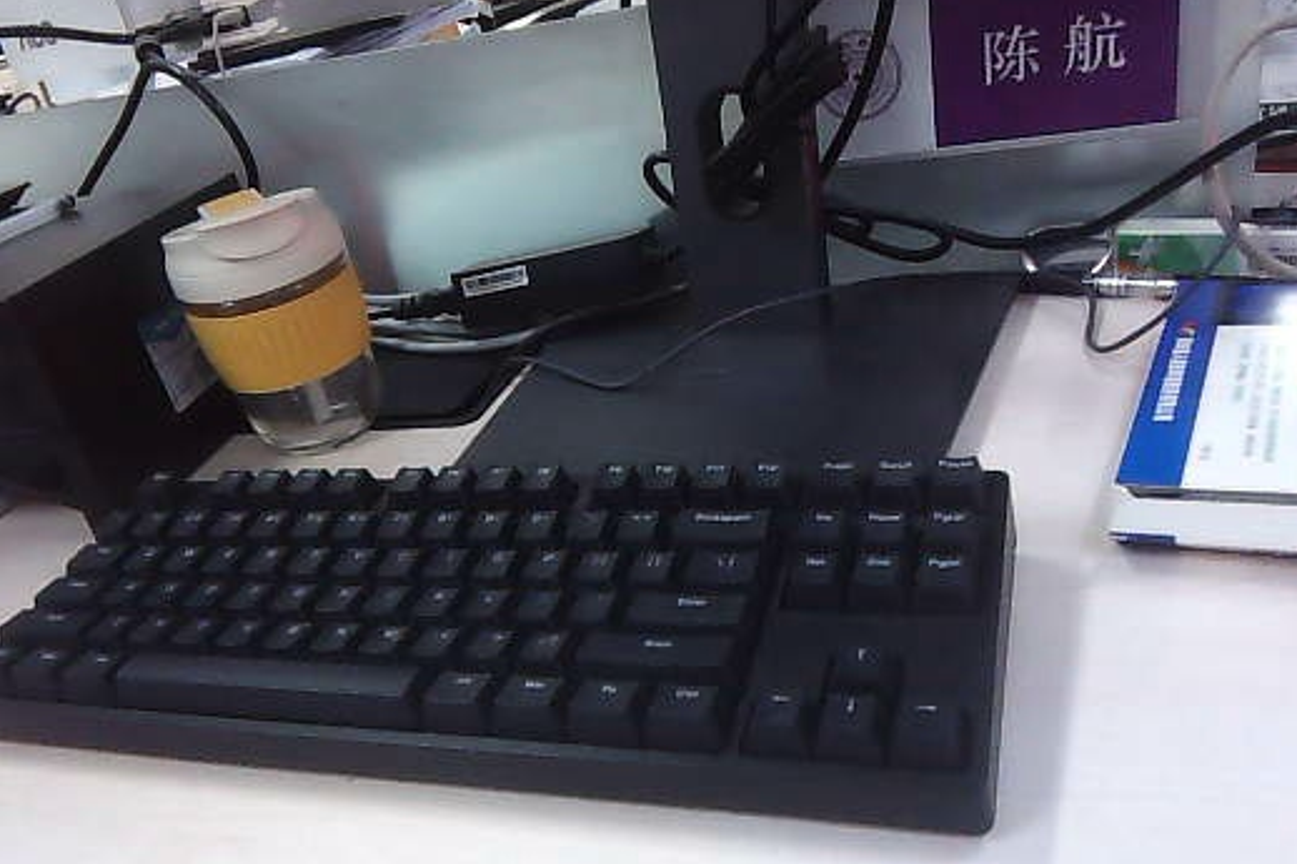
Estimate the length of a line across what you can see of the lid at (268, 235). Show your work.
Actual span: about 8.2 cm
Edge pixels: (166, 270), (332, 215)
Span in pixels = sqrt((332 - 166)^2 + (270 - 215)^2) = 175 px
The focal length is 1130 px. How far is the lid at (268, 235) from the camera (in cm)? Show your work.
Depth = focal length * actual span / span in pixels = 1130 * 8.2 / 175 = 52.9 cm
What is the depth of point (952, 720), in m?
0.286
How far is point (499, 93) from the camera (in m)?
0.633
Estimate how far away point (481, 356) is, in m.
0.644
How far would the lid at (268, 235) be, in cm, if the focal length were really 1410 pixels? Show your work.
Depth = focal length * actual span / span in pixels = 1410 * 8.2 / 175 = 66.1 cm
